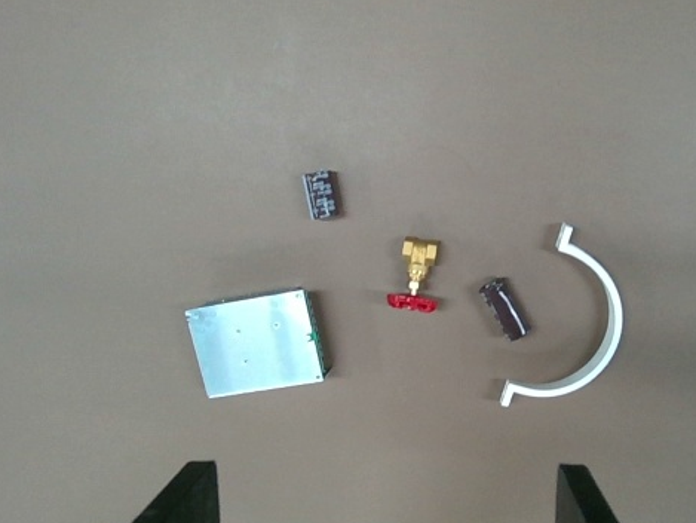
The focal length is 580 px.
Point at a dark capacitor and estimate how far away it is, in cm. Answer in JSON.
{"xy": [502, 309], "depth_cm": 58.4}
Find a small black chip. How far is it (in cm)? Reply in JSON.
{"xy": [324, 193], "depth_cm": 57.8}
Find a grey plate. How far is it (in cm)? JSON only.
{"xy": [258, 343], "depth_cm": 59.7}
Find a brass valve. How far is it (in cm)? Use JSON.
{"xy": [417, 272], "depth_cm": 58.1}
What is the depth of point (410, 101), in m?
0.576
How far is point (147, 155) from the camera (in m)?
0.605
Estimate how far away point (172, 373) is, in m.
0.649
